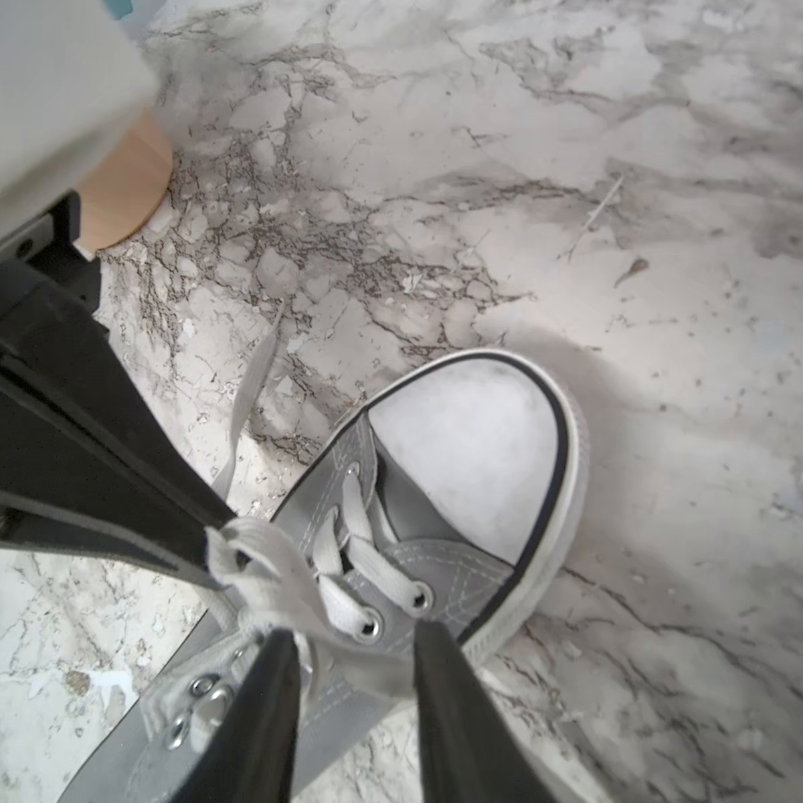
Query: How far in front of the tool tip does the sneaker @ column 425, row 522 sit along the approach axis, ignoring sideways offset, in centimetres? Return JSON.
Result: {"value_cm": 4.5}
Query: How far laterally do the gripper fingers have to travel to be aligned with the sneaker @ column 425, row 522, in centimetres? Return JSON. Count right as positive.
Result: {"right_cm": 2.3}
